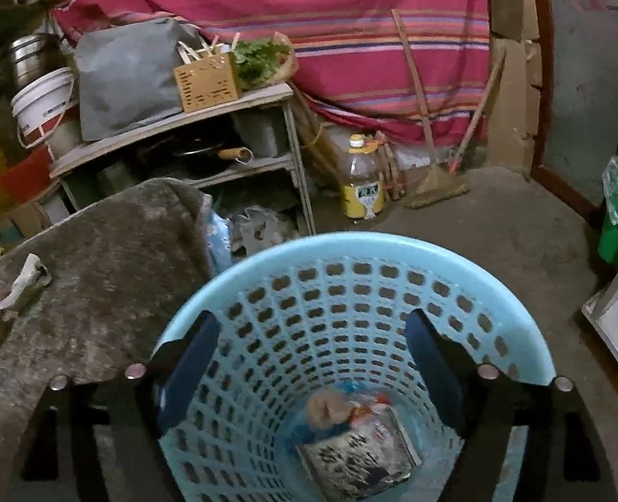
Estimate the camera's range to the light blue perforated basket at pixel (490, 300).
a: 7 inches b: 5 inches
a: 7 inches
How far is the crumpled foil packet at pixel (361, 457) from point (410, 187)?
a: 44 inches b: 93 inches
a: 44 inches
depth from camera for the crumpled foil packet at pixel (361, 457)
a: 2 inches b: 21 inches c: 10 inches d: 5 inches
c: 10 inches
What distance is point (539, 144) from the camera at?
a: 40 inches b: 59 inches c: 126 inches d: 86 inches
a: 40 inches
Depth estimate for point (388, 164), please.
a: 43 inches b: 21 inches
a: 43 inches
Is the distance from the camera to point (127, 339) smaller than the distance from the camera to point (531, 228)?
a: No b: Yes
b: Yes
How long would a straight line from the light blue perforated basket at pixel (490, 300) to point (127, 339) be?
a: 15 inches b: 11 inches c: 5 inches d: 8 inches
b: 11 inches
